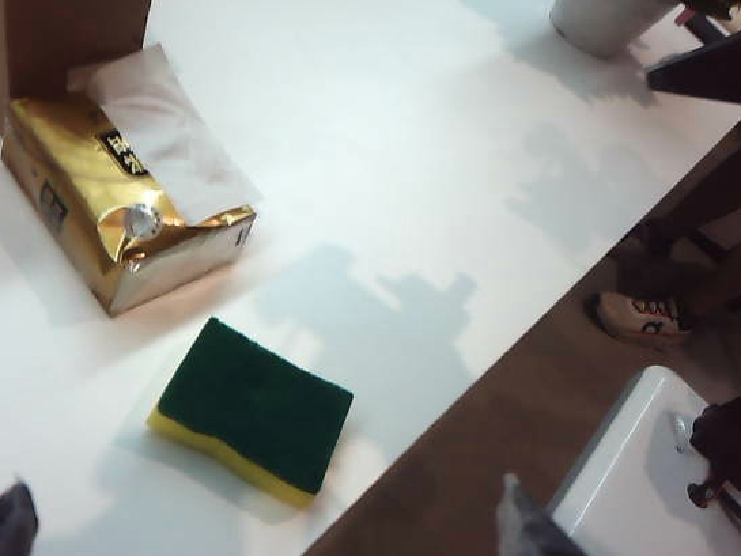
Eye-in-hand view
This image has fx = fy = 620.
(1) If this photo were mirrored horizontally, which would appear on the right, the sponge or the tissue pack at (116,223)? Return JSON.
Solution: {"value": "the tissue pack"}
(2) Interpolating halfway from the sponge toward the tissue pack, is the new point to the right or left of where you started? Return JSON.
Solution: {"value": "left"}
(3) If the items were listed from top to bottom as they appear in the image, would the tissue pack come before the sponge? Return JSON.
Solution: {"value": "yes"}
